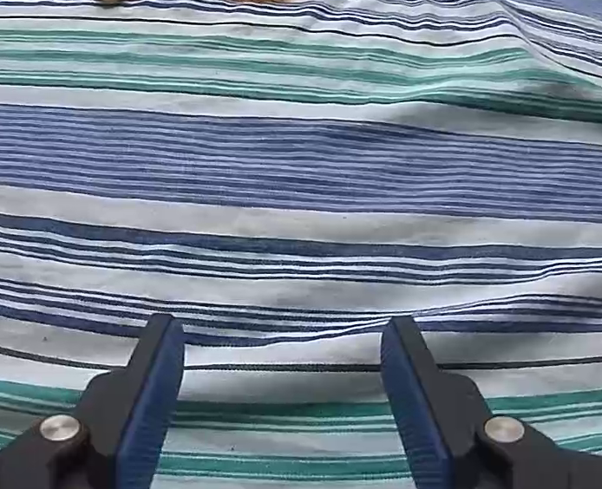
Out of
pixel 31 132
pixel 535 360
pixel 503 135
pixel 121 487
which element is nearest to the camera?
pixel 121 487

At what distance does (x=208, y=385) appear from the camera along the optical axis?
0.173 meters

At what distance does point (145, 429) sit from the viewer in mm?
87

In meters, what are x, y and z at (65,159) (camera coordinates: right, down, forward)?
(-0.104, -0.036, 0.218)

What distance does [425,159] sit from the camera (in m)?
0.240

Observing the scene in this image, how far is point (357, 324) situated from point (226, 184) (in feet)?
0.262

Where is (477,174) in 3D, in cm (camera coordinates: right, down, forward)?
(8.3, -3.1, 23.8)

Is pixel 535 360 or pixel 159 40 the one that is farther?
pixel 159 40

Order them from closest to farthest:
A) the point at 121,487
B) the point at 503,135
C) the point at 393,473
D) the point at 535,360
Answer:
the point at 121,487
the point at 393,473
the point at 535,360
the point at 503,135

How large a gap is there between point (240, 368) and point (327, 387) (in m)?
0.030

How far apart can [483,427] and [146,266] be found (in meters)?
0.147

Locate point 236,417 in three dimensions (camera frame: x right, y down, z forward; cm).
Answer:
(-2.1, 5.8, 17.0)

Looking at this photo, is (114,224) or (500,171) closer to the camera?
(114,224)

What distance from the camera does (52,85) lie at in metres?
0.244

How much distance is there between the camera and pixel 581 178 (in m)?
0.245

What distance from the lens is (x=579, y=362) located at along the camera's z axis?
0.630 feet

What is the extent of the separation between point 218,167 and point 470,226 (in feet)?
0.365

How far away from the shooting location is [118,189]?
213 millimetres

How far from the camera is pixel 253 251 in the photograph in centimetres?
20.5

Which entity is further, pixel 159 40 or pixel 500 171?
pixel 159 40

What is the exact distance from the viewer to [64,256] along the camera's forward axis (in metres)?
0.194

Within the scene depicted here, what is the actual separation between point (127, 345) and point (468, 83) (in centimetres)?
20.8

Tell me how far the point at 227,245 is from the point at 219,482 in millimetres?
90
